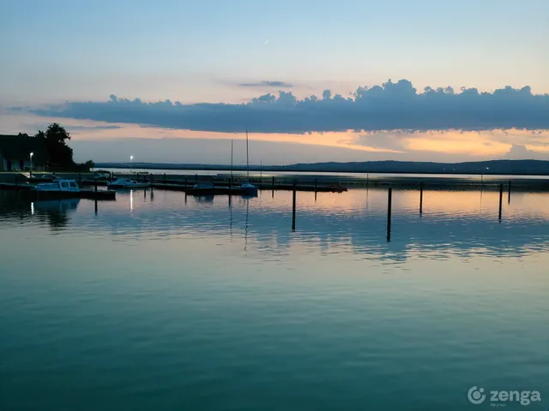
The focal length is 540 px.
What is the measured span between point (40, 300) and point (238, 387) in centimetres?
1055

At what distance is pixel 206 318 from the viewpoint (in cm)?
1711

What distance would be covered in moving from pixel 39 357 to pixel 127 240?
2241 centimetres

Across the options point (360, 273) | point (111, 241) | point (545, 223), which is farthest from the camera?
point (545, 223)

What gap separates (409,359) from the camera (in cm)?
1372

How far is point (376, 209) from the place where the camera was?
6881 cm

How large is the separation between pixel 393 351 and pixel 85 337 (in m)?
8.49

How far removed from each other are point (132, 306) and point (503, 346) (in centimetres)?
1176

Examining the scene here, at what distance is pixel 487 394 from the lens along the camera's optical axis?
1183 centimetres

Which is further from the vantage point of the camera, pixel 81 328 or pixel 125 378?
pixel 81 328

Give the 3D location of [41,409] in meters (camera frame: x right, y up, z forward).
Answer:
(-4.65, -4.09, 10.70)

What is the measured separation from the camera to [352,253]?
3153cm

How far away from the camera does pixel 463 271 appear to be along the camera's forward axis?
1029 inches

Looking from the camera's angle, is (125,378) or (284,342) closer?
(125,378)

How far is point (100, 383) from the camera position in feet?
39.1

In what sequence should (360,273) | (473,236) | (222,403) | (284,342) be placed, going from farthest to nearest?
(473,236)
(360,273)
(284,342)
(222,403)

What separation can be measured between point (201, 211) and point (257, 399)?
48848 mm

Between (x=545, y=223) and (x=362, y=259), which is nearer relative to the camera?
(x=362, y=259)

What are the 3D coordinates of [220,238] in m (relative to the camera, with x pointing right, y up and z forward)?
(-3.81, -2.31, 37.47)

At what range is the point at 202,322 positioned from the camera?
16.6 m

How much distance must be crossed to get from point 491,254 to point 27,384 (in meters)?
27.4

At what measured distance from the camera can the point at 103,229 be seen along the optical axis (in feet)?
137

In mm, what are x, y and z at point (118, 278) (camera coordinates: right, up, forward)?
(-6627, -3122, 22781)
